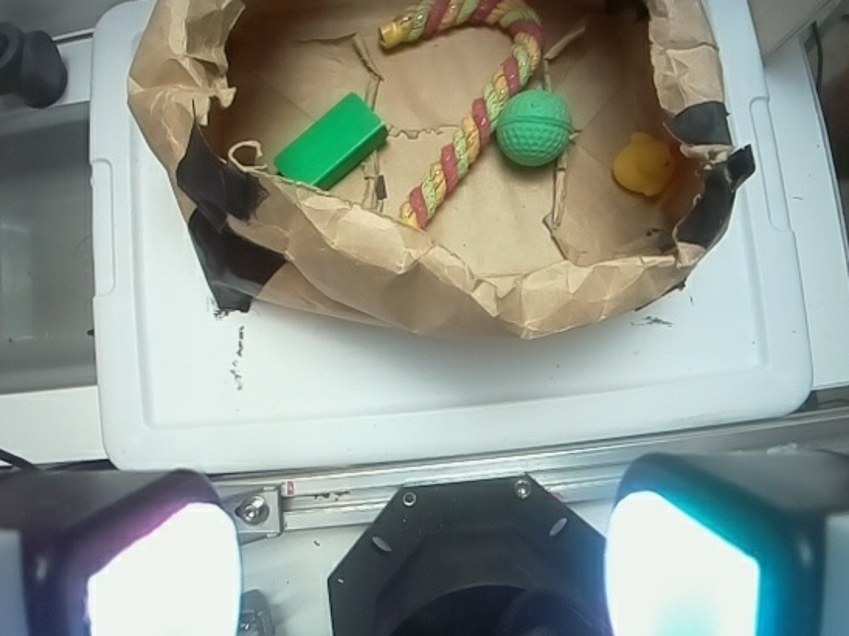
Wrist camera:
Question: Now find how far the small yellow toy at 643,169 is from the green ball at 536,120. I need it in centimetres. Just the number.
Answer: 6.8

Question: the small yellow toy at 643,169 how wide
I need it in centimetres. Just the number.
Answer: 3.2

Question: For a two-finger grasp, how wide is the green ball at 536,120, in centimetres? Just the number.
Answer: 4.0

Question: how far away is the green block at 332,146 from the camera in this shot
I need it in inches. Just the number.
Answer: 11.4

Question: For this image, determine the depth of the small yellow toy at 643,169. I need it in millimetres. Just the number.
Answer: 281

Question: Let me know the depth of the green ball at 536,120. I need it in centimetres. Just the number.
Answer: 26.9

